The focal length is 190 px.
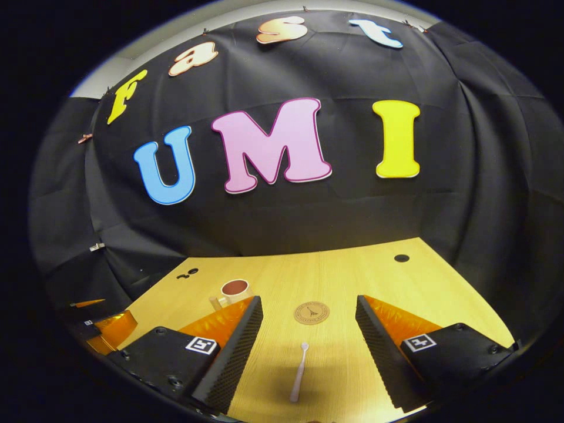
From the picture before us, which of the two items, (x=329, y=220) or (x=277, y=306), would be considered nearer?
(x=277, y=306)

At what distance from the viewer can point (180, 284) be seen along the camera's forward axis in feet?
1.995

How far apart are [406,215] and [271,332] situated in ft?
2.032

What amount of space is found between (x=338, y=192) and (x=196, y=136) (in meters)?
0.548

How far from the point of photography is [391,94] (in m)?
0.432

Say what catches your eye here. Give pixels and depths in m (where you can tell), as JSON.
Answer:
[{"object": "toothbrush", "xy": [298, 380]}, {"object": "coaster", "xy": [311, 313], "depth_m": 0.394}]

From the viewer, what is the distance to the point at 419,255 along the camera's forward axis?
1.666 feet

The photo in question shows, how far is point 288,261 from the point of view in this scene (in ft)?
2.270

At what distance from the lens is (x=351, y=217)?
2.071 ft

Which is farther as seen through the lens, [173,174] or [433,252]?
[173,174]

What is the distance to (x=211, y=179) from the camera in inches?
25.25

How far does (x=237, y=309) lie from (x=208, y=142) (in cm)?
62.3

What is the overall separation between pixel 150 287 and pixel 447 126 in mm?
1549

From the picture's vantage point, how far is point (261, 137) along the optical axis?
56.1 cm

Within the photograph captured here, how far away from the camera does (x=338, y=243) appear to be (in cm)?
68.3

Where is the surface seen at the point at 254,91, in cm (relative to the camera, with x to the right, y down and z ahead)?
(-10.2, -44.6, 50.3)

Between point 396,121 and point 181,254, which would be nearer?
point 396,121

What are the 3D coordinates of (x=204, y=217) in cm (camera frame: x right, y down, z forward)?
(-31.3, 2.3, 71.3)
